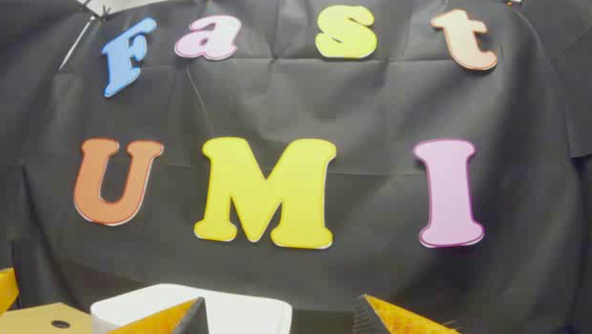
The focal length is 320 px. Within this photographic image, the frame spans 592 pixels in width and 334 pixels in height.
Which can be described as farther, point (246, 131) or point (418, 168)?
point (246, 131)

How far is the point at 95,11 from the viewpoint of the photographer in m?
1.086

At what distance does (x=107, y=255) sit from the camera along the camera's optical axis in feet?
2.389

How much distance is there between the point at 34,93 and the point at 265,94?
3.066ft

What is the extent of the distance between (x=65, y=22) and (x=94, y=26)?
0.507 feet

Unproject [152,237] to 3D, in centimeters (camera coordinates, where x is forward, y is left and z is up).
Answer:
(74.3, 38.8, -21.8)

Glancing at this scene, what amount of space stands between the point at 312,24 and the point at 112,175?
834 millimetres

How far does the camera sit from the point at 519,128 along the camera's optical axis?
0.651m

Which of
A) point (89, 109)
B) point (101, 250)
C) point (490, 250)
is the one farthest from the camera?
point (89, 109)

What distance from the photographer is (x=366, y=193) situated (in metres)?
0.720

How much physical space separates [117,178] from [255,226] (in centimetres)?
45.8

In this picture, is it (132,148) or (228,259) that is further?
(132,148)

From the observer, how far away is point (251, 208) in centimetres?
74.6

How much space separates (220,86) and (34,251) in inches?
36.69

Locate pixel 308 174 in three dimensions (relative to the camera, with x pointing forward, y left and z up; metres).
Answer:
(0.751, -0.032, -0.020)

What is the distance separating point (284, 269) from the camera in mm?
697

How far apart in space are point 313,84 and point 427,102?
0.322 meters

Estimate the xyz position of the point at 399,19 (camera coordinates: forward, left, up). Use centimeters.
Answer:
(84.6, -34.3, 54.3)

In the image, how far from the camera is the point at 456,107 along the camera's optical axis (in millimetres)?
725

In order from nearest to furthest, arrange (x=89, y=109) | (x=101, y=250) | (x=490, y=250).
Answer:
(x=490, y=250) < (x=101, y=250) < (x=89, y=109)

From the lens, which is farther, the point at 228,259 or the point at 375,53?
the point at 375,53

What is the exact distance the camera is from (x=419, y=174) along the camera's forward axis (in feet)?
2.309

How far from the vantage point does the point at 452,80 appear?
745 mm
